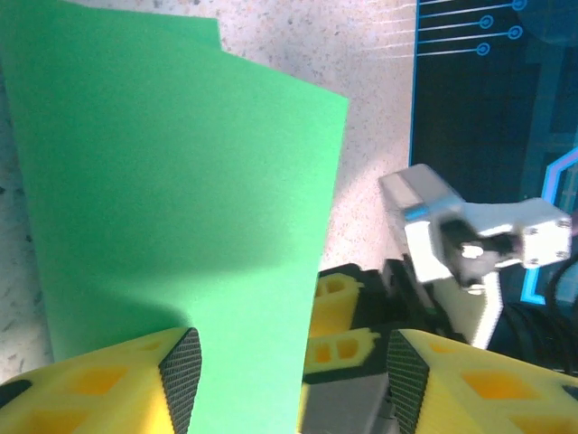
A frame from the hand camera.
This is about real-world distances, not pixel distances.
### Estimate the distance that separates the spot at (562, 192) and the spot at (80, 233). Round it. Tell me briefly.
That's roughly 27 inches.

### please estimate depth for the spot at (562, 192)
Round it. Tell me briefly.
Somewhere near 22 inches.

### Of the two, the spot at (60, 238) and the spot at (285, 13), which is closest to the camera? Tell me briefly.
Pretty sure it's the spot at (60, 238).

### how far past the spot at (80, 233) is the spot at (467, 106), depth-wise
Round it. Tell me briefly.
By about 19 inches.

